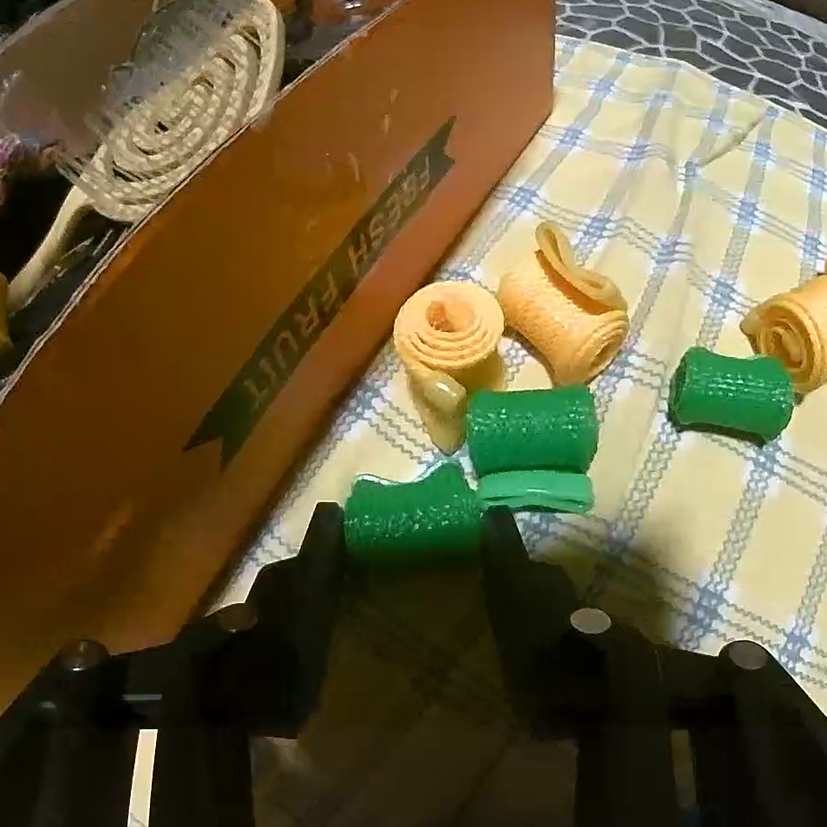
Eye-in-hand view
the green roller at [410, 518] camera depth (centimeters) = 11.0
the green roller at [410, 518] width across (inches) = 0.7
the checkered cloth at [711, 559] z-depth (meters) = 0.111
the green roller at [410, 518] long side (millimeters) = 30
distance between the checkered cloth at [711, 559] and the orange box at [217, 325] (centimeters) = 12.1
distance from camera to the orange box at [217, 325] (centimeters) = 8.0
